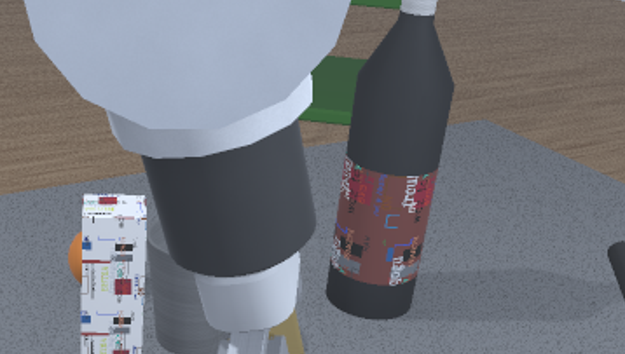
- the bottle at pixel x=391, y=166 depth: 0.86 m
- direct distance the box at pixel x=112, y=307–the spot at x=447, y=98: 0.36 m
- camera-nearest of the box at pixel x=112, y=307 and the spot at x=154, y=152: the spot at x=154, y=152
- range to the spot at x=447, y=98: 0.85 m
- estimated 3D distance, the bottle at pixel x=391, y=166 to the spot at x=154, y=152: 0.53 m
